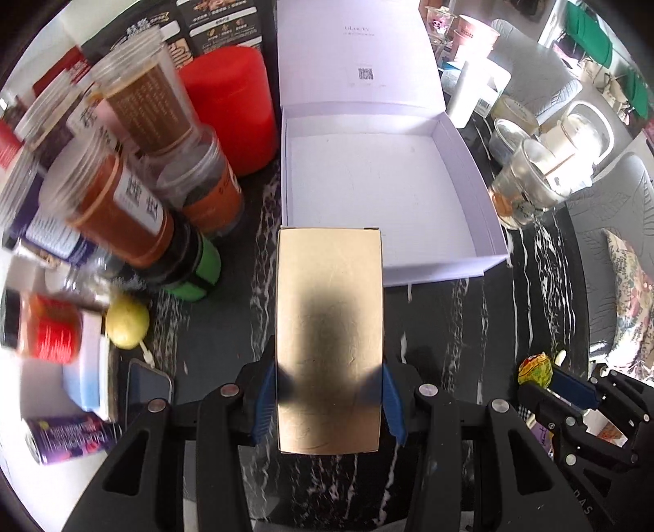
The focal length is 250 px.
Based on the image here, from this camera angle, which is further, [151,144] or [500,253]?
[500,253]

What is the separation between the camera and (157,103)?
11.5cm

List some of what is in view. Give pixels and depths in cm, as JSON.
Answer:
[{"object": "open white gift box", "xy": [482, 229], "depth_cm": 24.5}, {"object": "phone", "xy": [147, 388], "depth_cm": 21.5}, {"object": "gold cardboard box", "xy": [330, 327], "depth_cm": 10.0}, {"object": "green-wrapped container", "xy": [196, 269], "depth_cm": 20.8}, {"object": "lemon", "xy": [127, 325], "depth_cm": 20.1}, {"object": "red canister", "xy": [233, 106], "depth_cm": 18.9}]

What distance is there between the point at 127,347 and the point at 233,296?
146mm

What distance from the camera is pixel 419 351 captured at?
23.7 centimetres

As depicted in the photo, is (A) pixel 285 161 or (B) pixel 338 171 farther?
(B) pixel 338 171

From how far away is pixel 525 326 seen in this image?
0.788ft

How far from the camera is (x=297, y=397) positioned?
0.313ft

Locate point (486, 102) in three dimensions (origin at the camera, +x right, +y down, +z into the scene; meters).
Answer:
(0.301, -0.327, 0.313)

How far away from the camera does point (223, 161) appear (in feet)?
0.674

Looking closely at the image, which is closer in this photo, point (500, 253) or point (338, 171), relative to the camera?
point (500, 253)

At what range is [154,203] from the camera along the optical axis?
155mm

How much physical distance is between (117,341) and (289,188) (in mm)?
261

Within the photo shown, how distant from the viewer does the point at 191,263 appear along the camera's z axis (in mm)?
199

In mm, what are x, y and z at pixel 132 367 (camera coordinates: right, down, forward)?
(-233, 109, 221)

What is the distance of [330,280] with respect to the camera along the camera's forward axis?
0.340 ft

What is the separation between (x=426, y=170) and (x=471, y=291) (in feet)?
0.547
